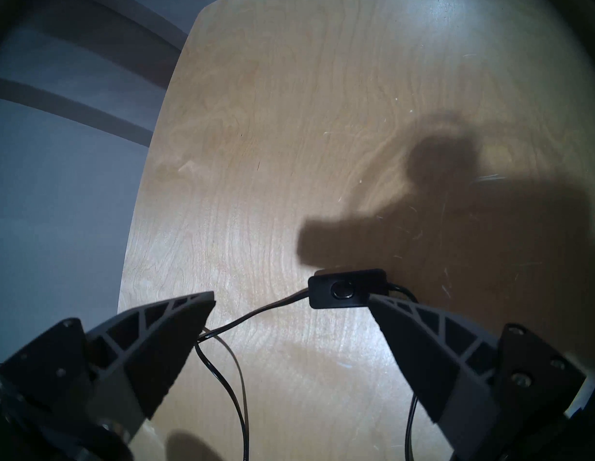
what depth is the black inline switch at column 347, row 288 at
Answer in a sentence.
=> The range from the camera to the black inline switch at column 347, row 288 is 16.9 cm.
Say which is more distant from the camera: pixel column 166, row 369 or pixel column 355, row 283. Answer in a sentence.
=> Between pixel column 166, row 369 and pixel column 355, row 283, the more distant from the lens is pixel column 355, row 283.
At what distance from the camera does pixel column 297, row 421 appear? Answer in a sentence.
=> Pixel column 297, row 421 sits 19.3 cm from the camera.
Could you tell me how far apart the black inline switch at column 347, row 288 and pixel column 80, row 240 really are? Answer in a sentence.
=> The black inline switch at column 347, row 288 and pixel column 80, row 240 are 150.0 cm apart.
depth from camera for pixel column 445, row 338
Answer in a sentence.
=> The photo places pixel column 445, row 338 at a depth of 7.2 cm.
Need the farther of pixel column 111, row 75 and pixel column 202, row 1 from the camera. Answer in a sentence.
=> Of pixel column 111, row 75 and pixel column 202, row 1, the more distant from the viewpoint is pixel column 202, row 1.
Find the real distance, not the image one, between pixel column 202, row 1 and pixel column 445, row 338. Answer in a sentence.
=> The real-world distance between pixel column 202, row 1 and pixel column 445, row 338 is approximately 223.6 cm.
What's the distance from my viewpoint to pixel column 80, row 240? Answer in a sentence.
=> The camera is separated from pixel column 80, row 240 by 107.6 cm.
